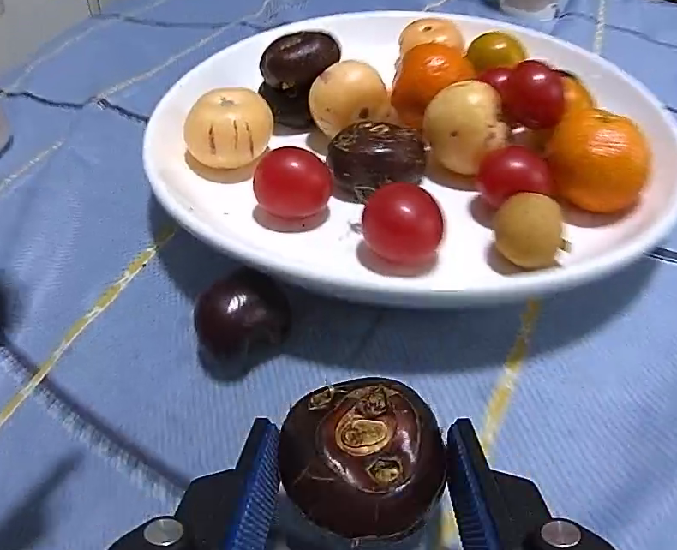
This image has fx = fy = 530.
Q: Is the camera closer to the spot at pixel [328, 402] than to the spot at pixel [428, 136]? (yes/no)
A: Yes.
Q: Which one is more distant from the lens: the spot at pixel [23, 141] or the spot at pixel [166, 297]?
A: That's the spot at pixel [23, 141].
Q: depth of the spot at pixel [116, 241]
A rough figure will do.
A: 9 inches or so.
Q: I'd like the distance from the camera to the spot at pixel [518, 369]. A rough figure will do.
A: 7 inches or so.
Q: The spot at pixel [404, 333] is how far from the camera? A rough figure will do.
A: It's roughly 7 inches from the lens.
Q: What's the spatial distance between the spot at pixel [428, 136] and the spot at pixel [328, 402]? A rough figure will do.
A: Just about 6 inches.
